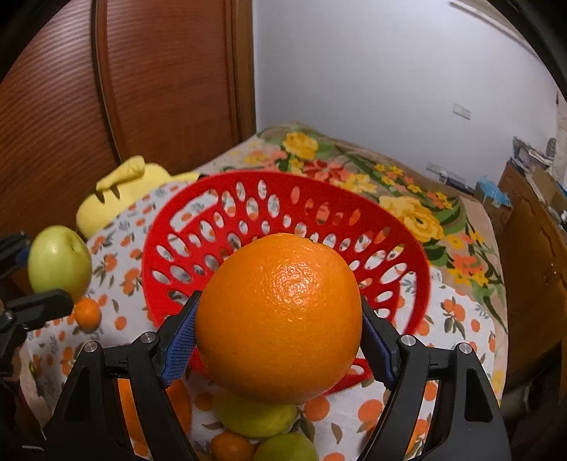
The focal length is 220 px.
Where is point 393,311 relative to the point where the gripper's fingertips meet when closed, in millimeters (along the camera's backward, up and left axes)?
(-21, -25, -92)

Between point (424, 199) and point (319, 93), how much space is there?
1443 millimetres

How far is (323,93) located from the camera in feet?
5.502

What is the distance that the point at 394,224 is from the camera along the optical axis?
197 mm

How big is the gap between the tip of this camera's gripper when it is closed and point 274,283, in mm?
57

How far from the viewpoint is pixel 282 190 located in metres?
0.268

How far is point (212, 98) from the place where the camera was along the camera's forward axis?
3.088ft

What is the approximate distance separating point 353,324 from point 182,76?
1093 mm

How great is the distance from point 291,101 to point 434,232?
1.835 m

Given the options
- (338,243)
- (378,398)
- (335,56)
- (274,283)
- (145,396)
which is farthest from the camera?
(335,56)

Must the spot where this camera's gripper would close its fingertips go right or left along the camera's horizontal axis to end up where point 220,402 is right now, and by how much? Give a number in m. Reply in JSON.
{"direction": "left", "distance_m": 0.043}

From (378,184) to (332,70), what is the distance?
4.334 feet

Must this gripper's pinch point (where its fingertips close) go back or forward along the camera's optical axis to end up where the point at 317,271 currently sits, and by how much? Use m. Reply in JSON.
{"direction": "back", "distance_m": 0.049}

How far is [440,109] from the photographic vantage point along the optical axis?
1197 mm

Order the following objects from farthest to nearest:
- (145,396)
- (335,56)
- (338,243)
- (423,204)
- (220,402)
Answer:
(335,56)
(423,204)
(338,243)
(220,402)
(145,396)

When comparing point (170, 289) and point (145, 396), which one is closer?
point (145, 396)

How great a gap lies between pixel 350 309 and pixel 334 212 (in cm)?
18.6

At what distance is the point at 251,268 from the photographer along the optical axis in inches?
3.25

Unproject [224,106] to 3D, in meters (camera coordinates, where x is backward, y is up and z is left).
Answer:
(-1.038, 0.715, 0.301)

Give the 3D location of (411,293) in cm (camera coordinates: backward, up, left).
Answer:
(-23.9, -7.6, -17.4)

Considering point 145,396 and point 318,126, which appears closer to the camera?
point 145,396

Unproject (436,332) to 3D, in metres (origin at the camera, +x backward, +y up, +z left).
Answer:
(-0.195, -0.120, -0.193)

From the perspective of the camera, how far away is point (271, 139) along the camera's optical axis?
1.152m

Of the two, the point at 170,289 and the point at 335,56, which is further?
the point at 335,56

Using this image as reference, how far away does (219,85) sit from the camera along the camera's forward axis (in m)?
0.935

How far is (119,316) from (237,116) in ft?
4.090

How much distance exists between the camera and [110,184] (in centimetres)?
55.0
